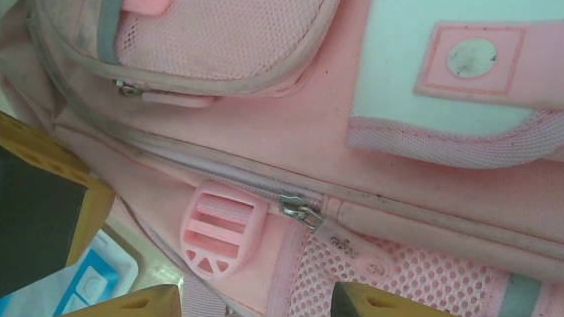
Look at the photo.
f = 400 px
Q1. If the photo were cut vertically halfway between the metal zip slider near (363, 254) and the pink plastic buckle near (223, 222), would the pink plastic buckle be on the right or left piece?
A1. left

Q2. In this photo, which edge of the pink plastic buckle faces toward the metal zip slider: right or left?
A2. right

